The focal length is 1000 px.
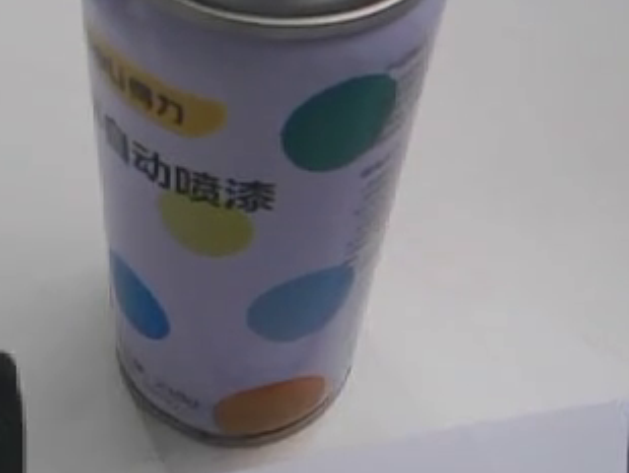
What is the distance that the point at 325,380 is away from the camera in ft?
0.745

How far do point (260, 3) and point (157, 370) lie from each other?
10.6 centimetres

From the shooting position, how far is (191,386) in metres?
0.216

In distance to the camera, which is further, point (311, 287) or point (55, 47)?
point (55, 47)

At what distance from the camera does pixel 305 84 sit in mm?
142

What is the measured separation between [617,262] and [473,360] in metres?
0.055

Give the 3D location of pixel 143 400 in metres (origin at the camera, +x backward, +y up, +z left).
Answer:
(-0.236, -0.038, 0.040)

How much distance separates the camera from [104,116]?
16.3 cm

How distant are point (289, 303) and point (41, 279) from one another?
0.094m

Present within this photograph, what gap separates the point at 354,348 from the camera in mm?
239

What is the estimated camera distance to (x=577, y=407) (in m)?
0.244

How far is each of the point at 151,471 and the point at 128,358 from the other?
0.026 m

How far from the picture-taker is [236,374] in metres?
0.208

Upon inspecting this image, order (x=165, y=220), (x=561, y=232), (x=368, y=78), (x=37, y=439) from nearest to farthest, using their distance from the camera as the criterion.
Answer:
(x=368, y=78)
(x=165, y=220)
(x=37, y=439)
(x=561, y=232)

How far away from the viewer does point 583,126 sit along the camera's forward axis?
0.311 m

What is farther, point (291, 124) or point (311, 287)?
point (311, 287)

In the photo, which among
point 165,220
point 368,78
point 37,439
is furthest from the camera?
point 37,439

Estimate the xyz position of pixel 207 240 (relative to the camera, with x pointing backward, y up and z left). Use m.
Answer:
(-0.172, -0.001, 0.018)

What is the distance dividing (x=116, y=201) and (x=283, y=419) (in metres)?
0.074

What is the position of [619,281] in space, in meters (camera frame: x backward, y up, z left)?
(-0.276, -0.012, -0.084)

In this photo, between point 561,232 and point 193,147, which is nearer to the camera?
point 193,147

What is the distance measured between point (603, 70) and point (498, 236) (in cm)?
8.4

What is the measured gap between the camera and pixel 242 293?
18.4cm
